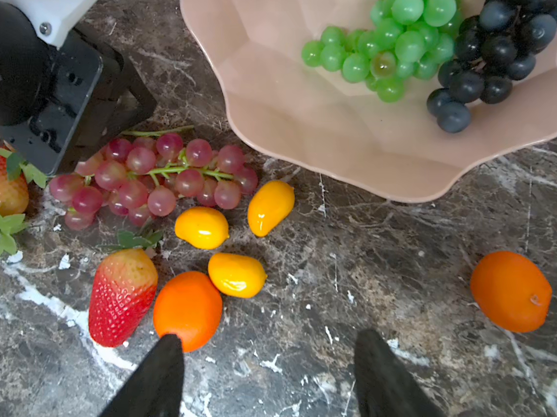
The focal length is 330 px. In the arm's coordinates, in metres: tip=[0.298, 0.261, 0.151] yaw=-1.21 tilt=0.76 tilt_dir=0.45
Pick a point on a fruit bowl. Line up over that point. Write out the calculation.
Fruit bowl: pixel (273, 23)
Where the gripper would land: (284, 301)
Offset right in the image ≈ -0.004 m
Offset up in the image ≈ 0.192 m
Image right, in the arm's axes = (cos(yaw), sin(yaw)) = (cos(-1.21), sin(-1.21)) = (0.353, -0.936)
Image up, in the arm's axes = (-sin(yaw), cos(yaw)) = (0.936, 0.353)
Move = offset right × image right + offset up × image up = -0.004 × (0.353, -0.936) + 0.192 × (0.936, 0.353) = (0.178, 0.072) m
Target = tip + move = (0.298, 0.261) + (0.178, 0.072) = (0.476, 0.333) m
Distance to move = √(0.178² + 0.072²) = 0.192 m
Lined up already (within 0.02 m)? 0.192 ≥ 0.02, so no
